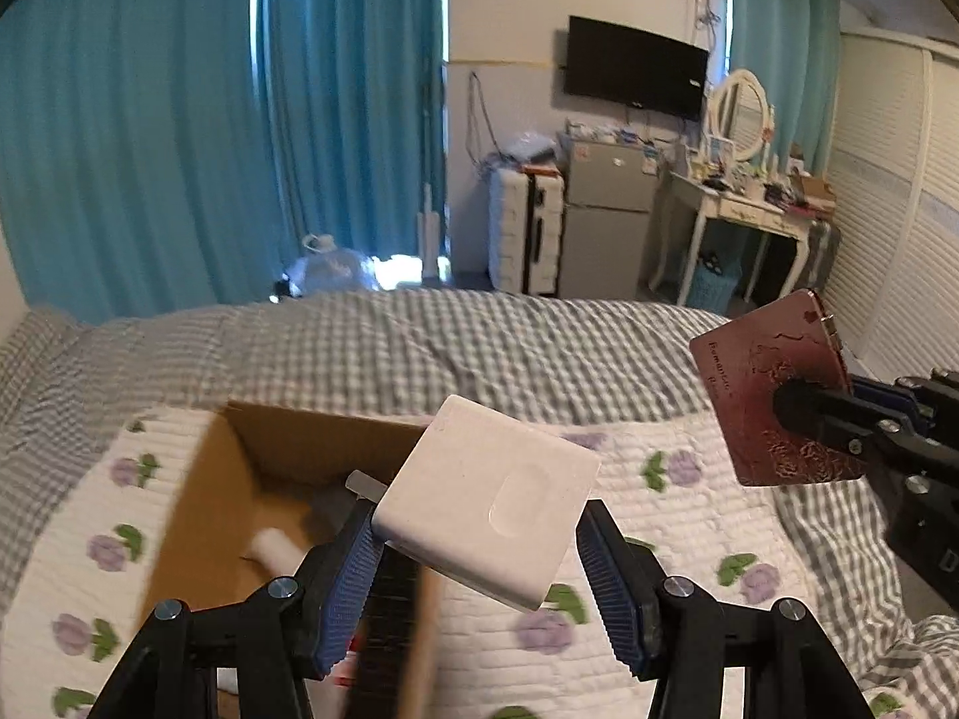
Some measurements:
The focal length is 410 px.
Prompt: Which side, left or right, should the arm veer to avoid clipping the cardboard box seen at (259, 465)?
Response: right

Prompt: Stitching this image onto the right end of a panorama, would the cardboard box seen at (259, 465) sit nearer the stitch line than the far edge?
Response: yes

